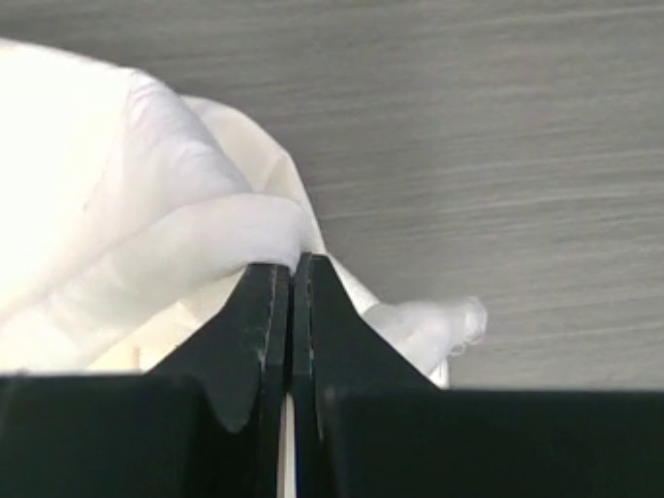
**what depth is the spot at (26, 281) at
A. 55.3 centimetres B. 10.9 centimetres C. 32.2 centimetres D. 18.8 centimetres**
C

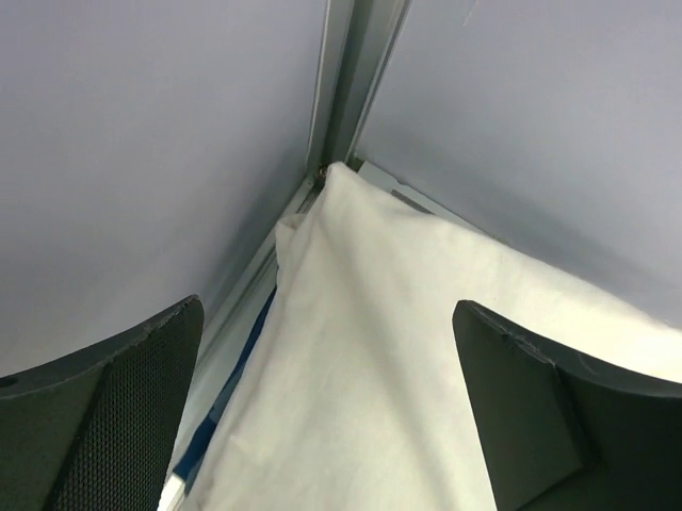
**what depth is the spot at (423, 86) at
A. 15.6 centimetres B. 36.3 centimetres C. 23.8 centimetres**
C

